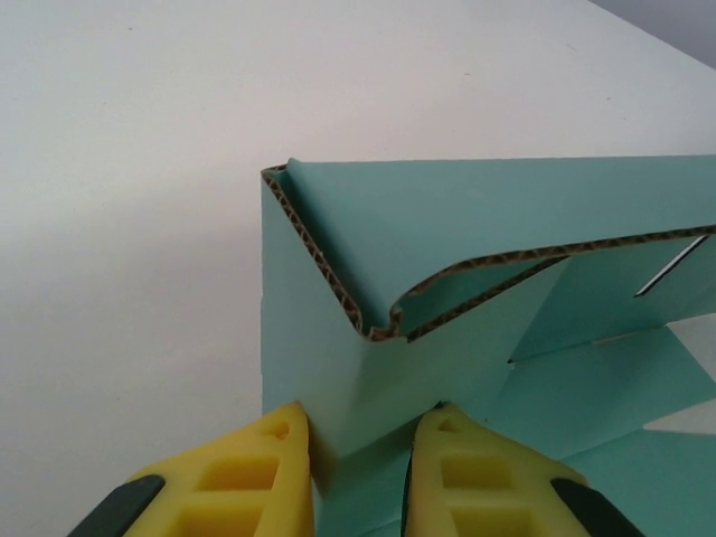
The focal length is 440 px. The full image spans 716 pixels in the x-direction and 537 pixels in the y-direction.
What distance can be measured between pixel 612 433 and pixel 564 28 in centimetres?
44.6

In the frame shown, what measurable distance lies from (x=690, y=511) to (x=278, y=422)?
0.523ft

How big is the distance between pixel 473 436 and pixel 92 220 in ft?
0.577

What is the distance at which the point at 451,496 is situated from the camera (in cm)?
5.9

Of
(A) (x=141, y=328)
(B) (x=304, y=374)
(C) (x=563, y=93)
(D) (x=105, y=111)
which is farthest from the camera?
(C) (x=563, y=93)

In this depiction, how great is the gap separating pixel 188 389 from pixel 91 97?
0.179 meters

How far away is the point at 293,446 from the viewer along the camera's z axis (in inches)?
2.87

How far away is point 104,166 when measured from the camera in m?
0.204

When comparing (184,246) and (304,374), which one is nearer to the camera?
(304,374)

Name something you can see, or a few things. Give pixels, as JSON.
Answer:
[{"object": "paper box", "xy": [503, 224]}]

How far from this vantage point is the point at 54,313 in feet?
0.506

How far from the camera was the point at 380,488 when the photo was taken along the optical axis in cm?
10.1

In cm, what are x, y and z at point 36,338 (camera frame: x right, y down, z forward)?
(-10.8, 2.4, 14.8)

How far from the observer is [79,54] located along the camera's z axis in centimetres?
25.5

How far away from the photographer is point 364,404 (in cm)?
7.2

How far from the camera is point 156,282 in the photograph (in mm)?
171

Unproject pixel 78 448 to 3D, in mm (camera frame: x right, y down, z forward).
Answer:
(-83, 54, 130)

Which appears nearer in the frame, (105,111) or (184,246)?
(184,246)
